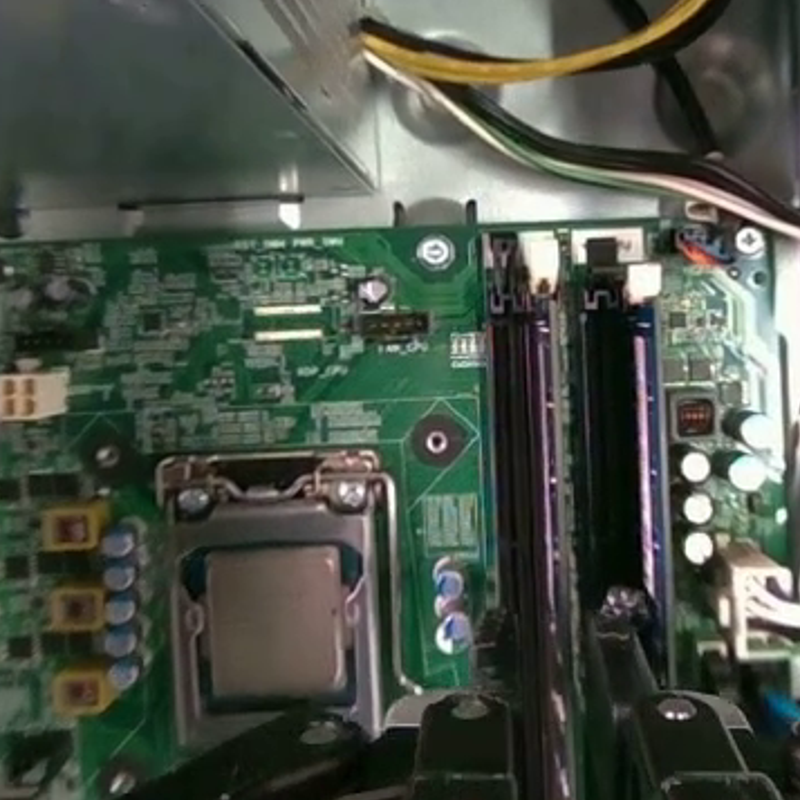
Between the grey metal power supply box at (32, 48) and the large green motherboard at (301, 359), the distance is 12.4 cm.
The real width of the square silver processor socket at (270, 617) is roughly 3.1 cm.
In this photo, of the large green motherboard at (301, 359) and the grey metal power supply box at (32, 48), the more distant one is the large green motherboard.
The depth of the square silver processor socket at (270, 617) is 19.7 cm.
